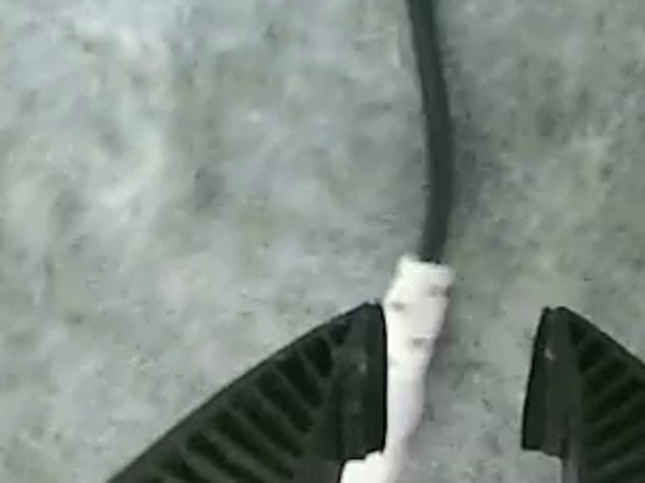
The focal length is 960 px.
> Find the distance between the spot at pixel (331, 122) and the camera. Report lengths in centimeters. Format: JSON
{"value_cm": 13.6}
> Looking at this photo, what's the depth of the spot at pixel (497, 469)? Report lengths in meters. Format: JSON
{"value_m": 0.148}
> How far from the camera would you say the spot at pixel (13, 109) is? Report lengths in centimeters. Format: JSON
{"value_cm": 14.2}
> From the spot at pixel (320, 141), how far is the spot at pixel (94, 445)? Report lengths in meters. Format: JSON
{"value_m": 0.059}
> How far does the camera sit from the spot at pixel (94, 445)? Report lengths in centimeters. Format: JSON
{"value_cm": 15.5}
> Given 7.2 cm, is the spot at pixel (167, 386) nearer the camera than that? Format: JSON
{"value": false}
